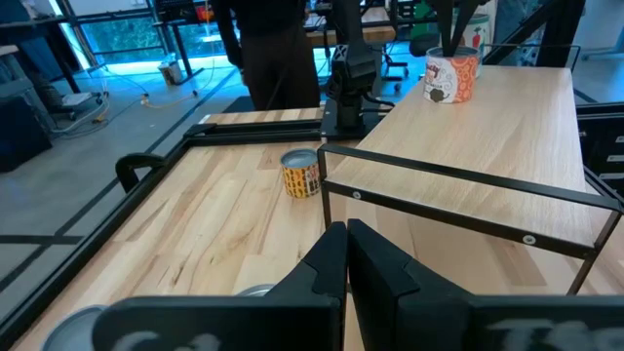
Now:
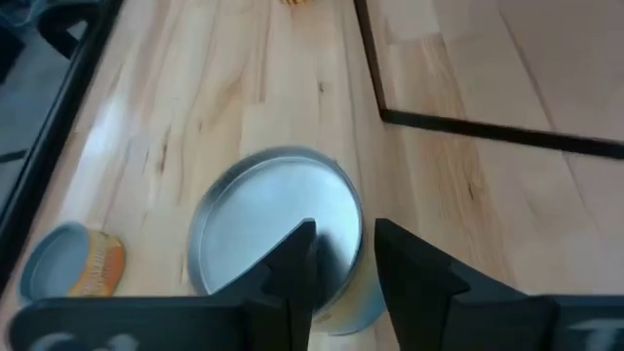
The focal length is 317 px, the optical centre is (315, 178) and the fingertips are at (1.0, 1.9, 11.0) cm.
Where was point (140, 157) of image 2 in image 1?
[161, 270]
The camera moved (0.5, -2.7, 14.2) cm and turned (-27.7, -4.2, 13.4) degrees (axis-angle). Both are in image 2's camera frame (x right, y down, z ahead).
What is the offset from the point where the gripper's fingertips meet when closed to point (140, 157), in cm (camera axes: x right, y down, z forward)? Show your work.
In image 1: (161, 270)
Lens distortion: small
Without the rotation = (161, 270) rotated by (27.7, 4.2, -13.4) degrees = (201, 143)
Shift in x = 201 - 140 = 61 px
Pixels from centre = 201 - 315 = -114 px
Depth = (focal length * move right - pixels from centre * move ahead) / shift = (317 * 0.5 - (-114) * 14.2) / 61 = (158.5 - (-1618.8)) / 61 = 1777.3 / 61 = 29.1 cm
Right of the camera = (x - centre x) * depth / focal length = (140 - 315) * 29.1 / 317 = -16.1 cm
Down from the camera = (y - centre y) * depth / focal length = (157 - 178) * 29.1 / 317 = -1.9 cm
From the fingertips = (right, down, depth) - fingertips = (-16.1, -1.9, 29.1) - (1.0, 1.9, 11.0) = (-17.1, -3.8, 18.1) cm
Between the fingers? no
